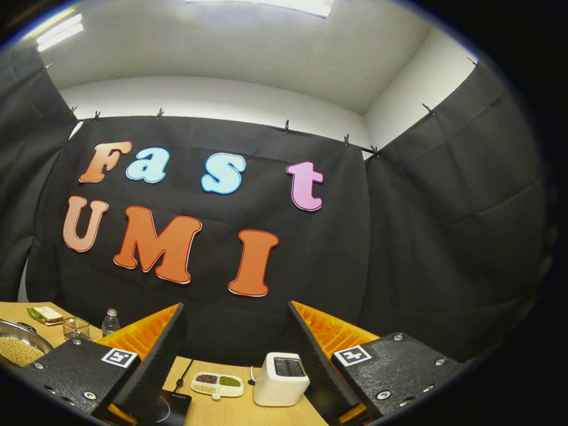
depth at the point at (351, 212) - 1.02 m
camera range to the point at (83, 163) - 0.77 m
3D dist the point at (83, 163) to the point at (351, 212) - 1.55 m
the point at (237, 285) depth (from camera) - 0.80 m
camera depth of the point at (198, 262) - 0.78 m
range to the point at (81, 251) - 0.63 m
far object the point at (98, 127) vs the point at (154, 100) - the point at (154, 100)
